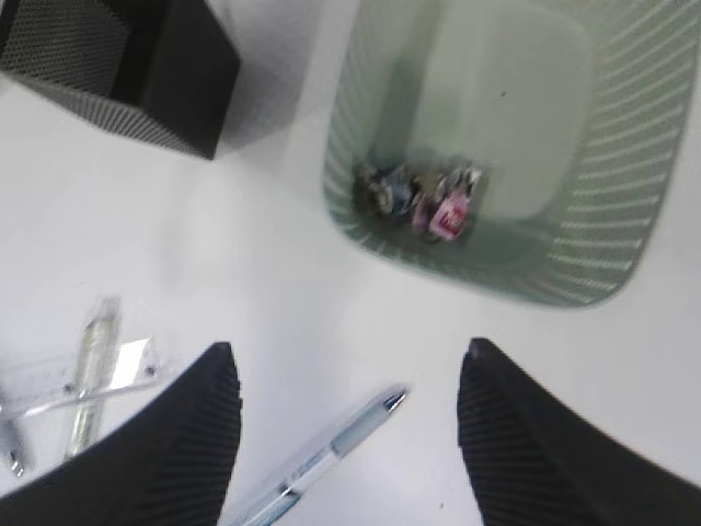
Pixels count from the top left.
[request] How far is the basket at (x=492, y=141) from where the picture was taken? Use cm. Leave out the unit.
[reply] 33.1
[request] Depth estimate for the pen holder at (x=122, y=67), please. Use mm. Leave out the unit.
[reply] 338
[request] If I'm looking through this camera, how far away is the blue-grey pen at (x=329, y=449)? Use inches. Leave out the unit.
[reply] 12.4
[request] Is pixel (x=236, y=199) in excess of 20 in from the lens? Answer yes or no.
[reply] No
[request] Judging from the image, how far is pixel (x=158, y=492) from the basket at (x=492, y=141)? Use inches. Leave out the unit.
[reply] 11.7
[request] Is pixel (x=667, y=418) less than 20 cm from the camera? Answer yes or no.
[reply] No
